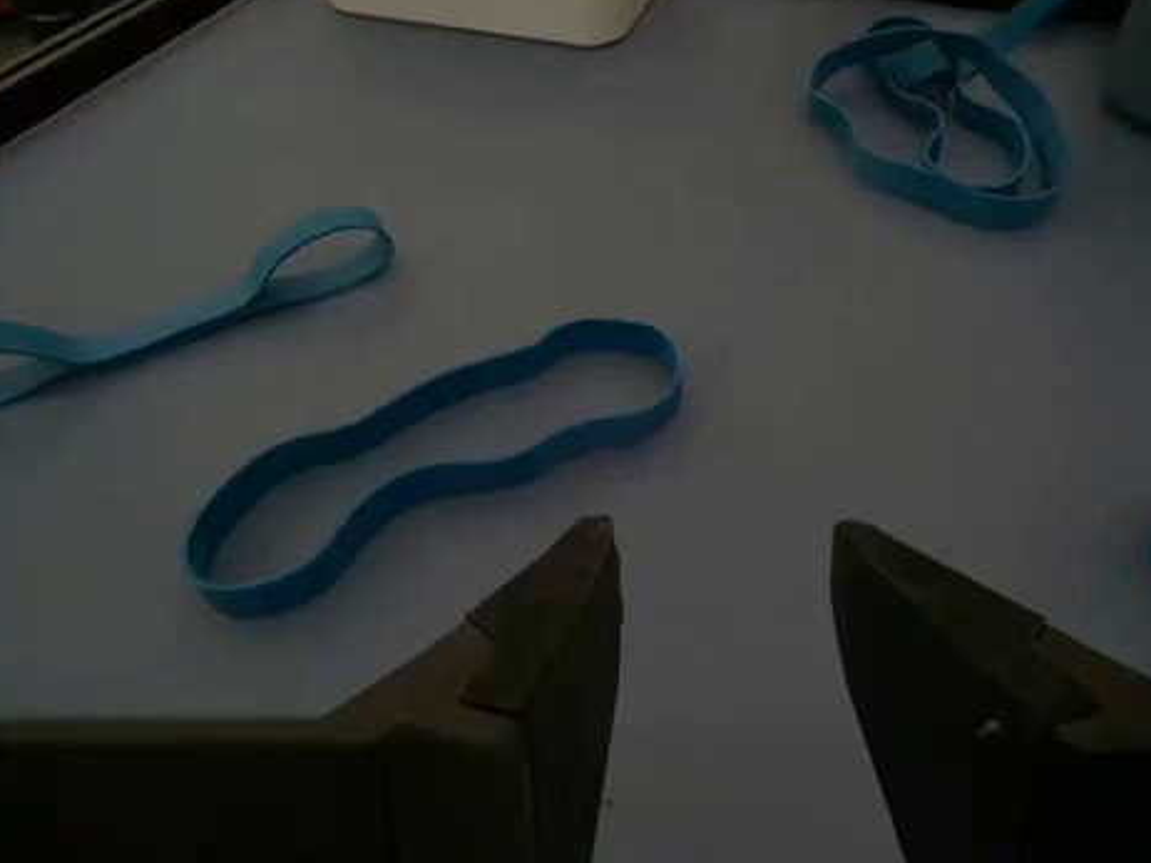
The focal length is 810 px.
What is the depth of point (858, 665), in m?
0.096
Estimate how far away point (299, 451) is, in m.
0.240
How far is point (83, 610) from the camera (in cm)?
21.3
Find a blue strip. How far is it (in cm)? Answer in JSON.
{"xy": [600, 336], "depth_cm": 27.6}
